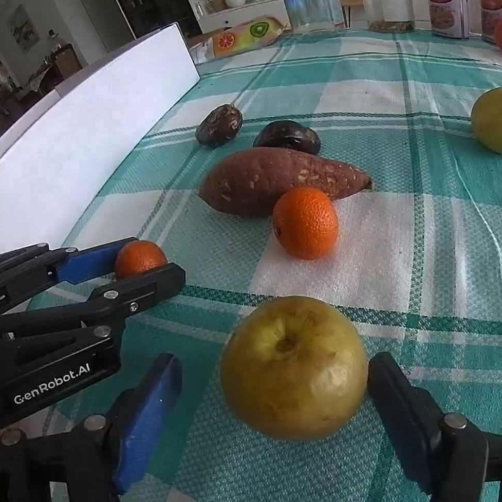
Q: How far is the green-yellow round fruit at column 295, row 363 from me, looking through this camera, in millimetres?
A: approximately 85 millimetres
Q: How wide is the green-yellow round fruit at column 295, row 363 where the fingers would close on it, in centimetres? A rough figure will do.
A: approximately 5 centimetres
